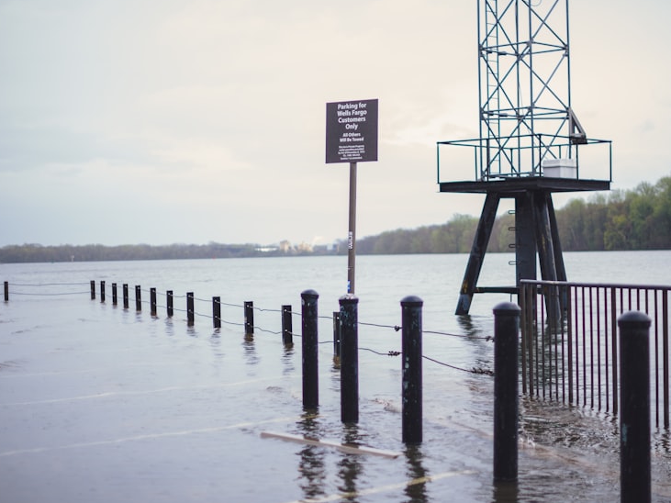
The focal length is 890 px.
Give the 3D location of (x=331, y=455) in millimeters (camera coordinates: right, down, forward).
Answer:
(-31, 1744, 7550)

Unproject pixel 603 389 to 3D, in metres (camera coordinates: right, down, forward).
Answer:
(3.72, 1.92, 12.20)

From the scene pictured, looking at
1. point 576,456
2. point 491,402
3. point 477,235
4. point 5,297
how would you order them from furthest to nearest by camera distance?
point 5,297
point 477,235
point 491,402
point 576,456

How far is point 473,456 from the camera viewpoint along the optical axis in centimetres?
747

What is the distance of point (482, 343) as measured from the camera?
67.5ft

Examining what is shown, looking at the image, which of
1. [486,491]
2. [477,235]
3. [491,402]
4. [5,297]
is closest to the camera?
[486,491]

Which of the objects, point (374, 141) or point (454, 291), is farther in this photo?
point (454, 291)

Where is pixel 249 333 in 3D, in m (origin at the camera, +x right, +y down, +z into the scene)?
(-2.04, 1.94, 20.97)

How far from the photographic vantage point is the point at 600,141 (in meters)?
24.5

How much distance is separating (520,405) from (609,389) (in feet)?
10.8

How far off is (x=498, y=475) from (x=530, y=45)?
65.7 feet

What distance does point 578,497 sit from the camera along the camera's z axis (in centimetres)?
614

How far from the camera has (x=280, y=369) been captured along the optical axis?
14.5 m

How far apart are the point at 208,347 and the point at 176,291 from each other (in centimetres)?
5447

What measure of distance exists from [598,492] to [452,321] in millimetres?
24006

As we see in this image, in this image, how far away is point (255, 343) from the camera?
63.4 feet

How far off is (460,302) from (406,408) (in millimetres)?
22989

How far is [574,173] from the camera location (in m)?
23.7

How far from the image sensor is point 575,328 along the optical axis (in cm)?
1055

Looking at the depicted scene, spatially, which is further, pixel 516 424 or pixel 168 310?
pixel 168 310

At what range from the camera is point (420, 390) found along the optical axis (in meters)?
7.92

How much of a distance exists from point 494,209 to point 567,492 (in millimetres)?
20397

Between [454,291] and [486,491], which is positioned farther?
[454,291]
